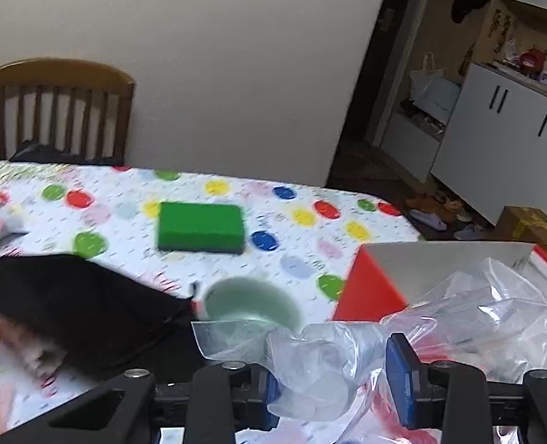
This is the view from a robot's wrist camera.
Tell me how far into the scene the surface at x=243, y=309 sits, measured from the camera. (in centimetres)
37.7
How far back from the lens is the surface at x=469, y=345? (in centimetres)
16.7
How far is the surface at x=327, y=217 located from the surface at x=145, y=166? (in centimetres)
82.9
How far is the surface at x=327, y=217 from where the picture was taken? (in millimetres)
644
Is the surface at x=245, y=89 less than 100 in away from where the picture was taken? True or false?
true
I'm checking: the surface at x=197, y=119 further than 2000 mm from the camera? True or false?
false
